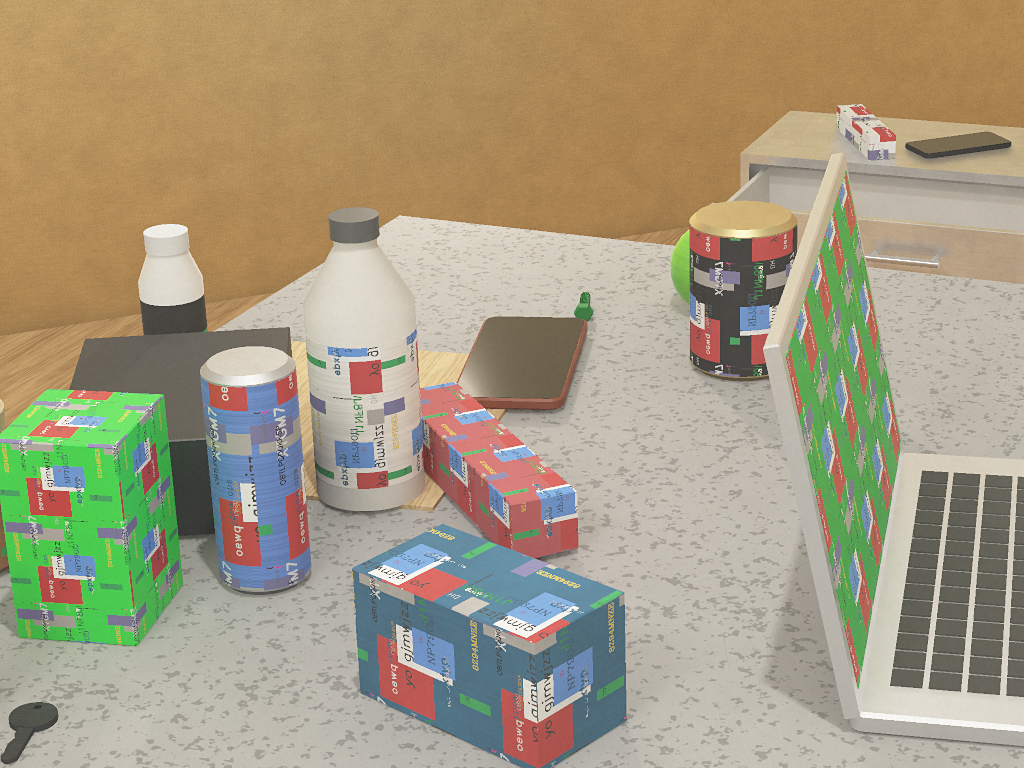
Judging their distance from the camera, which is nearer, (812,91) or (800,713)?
(800,713)

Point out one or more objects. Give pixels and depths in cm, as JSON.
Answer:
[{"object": "key", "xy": [27, 726], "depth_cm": 110.6}, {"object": "bolt", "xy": [584, 307], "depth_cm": 162.7}]

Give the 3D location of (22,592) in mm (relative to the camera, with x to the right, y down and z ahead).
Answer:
(-267, 114, 1189)

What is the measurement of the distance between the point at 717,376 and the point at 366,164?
3.052 m

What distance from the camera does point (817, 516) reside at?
104.1 cm

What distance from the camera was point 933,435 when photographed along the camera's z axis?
1414mm

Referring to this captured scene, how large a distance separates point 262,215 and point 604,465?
10.314ft

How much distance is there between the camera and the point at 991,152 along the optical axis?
3.302 m

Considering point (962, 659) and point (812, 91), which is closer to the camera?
point (962, 659)

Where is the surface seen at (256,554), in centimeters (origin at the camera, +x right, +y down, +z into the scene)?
(-14.3, 9.6, 122.5)

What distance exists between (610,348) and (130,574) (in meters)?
0.508

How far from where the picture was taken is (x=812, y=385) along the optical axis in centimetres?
107.7

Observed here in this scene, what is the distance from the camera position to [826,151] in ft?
10.953

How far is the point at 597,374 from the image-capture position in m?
1.533

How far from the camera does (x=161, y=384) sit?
136.7 cm

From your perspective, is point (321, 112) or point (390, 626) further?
point (321, 112)

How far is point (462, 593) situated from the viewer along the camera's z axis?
1.073m

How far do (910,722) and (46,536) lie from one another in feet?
1.525
